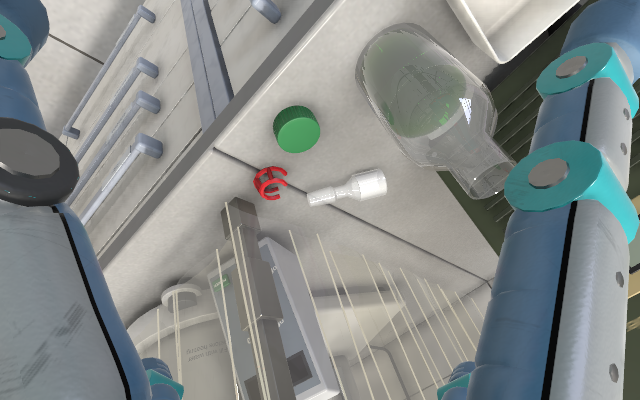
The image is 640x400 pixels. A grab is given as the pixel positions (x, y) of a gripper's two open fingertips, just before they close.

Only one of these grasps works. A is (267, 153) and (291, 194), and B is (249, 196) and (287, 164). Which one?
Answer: A

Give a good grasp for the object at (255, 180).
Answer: [[244, 174], [289, 186]]

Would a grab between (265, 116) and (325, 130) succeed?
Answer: Yes

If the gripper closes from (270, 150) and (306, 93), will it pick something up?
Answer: Yes

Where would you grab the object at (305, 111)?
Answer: [[265, 138], [324, 113]]

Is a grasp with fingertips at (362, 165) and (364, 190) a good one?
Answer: Yes

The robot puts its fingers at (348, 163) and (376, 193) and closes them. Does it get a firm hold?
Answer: Yes

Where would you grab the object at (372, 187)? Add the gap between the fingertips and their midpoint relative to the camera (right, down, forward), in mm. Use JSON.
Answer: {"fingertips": [[333, 190], [394, 165]], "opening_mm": 87, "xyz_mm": [58, -29, 494]}

